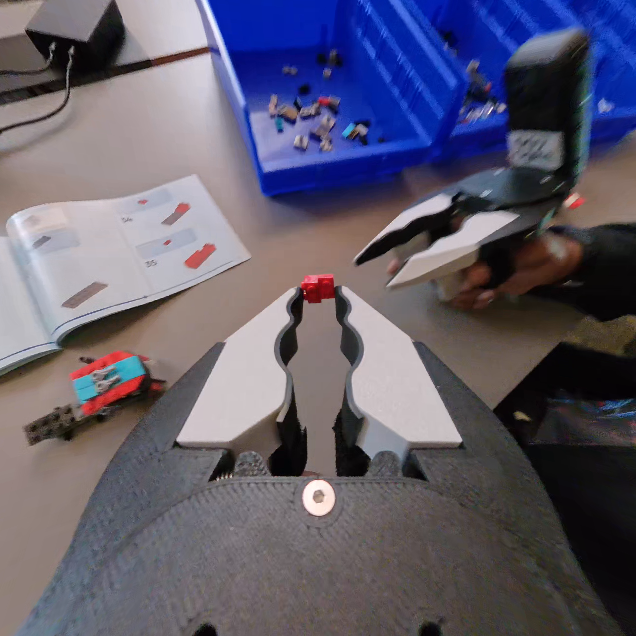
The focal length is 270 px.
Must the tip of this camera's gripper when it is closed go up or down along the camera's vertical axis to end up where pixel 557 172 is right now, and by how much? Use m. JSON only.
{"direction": "up", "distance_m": 0.098}

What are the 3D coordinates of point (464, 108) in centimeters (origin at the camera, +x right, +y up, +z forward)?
(22.4, 32.0, 40.8)

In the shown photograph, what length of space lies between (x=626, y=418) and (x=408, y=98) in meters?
0.407

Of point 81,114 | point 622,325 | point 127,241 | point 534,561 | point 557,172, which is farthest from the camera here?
point 622,325

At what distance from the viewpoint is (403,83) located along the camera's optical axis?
31.0cm

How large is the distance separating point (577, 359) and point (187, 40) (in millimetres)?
672

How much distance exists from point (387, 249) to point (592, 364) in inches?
11.83

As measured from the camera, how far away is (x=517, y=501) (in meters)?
0.053

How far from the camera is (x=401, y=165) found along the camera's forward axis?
31.6cm

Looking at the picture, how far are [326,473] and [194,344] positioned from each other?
0.166 m

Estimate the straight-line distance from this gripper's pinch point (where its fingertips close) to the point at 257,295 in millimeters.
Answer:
137

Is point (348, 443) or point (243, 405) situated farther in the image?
point (348, 443)

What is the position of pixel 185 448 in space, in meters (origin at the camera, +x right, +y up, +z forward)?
(-0.031, -0.031, 0.063)

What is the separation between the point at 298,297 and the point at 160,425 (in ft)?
0.246

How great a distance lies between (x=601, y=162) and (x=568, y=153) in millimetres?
363

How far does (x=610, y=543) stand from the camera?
20.8cm

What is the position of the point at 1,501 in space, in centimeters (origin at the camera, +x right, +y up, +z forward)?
(-23.2, -13.4, 19.6)

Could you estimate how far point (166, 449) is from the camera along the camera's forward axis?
0.062 m

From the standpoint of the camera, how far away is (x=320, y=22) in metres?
0.390

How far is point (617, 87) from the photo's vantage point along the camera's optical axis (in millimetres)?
448

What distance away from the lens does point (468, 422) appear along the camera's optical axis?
0.068 metres

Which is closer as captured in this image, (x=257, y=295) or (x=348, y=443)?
(x=348, y=443)

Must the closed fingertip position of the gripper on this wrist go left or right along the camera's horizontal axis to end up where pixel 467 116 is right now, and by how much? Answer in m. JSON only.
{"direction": "right", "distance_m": 0.226}

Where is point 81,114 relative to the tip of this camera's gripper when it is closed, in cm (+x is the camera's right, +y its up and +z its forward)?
(-28.0, 22.5, 16.3)

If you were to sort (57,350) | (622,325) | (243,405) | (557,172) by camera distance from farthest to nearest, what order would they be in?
(622,325) > (57,350) > (557,172) > (243,405)

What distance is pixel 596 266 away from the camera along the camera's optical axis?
0.257 meters

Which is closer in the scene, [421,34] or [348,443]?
[348,443]
